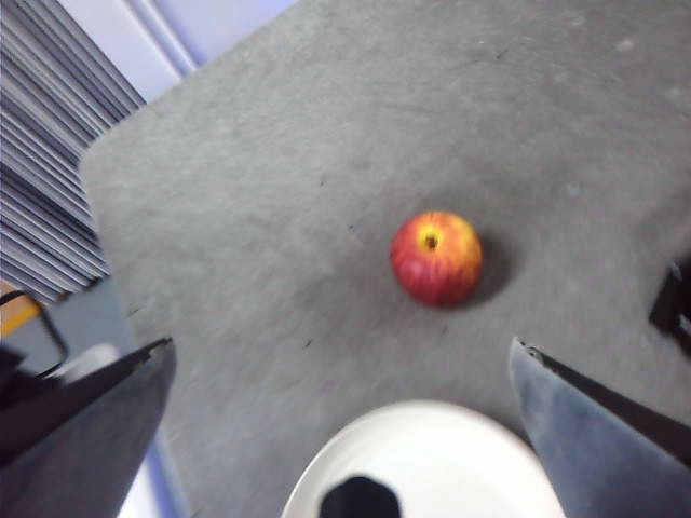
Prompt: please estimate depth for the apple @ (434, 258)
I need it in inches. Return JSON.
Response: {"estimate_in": 14}

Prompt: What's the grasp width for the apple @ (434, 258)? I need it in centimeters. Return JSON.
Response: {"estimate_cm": 7}

